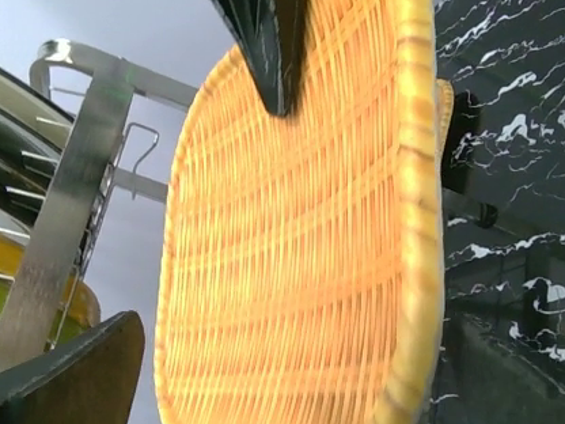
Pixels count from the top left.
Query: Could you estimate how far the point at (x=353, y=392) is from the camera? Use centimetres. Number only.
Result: 15
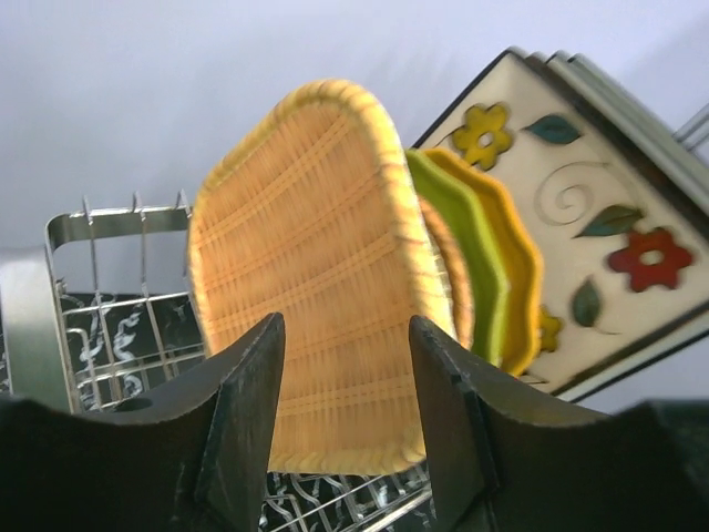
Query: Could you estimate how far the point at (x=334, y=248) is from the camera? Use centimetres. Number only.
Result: 23
